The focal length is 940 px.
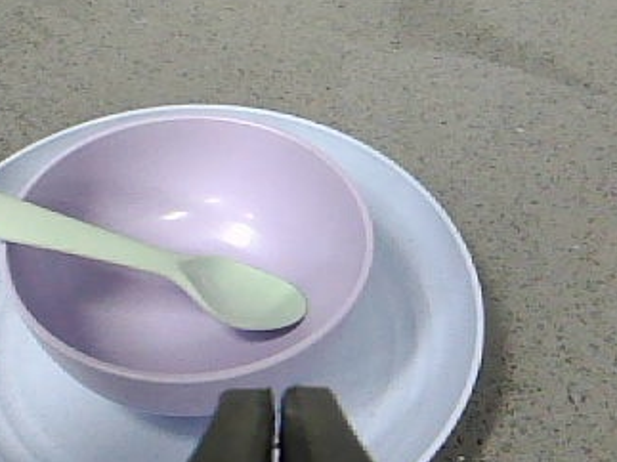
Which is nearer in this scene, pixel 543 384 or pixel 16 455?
pixel 16 455

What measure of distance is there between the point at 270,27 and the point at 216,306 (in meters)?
0.242

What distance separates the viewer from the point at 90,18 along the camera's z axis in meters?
0.558

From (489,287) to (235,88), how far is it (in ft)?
0.599

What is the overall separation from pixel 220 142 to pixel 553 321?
160mm

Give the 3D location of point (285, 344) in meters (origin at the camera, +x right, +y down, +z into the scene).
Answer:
(-0.009, 0.045, 0.373)

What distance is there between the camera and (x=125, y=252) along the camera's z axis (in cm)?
36.1

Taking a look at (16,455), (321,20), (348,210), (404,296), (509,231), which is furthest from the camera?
(321,20)

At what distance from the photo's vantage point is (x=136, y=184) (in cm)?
40.2

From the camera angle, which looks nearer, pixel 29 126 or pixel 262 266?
pixel 262 266

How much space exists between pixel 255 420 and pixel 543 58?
1.558 ft

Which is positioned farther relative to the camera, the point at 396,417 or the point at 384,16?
the point at 384,16

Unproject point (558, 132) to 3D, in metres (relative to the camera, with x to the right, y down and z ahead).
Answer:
(0.130, -0.051, 0.498)

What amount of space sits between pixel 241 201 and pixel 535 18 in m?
0.258

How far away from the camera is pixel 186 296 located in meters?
0.394

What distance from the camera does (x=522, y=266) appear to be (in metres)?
0.430

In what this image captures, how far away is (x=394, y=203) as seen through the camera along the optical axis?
1.372 feet

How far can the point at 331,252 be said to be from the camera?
381 mm

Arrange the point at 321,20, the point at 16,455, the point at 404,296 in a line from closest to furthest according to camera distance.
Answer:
the point at 16,455 → the point at 404,296 → the point at 321,20

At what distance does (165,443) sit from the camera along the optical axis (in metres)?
0.347

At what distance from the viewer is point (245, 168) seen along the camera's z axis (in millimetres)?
406

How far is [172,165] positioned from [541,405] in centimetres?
17.9

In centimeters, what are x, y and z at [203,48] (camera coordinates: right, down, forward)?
(-6.0, -10.4, 54.1)
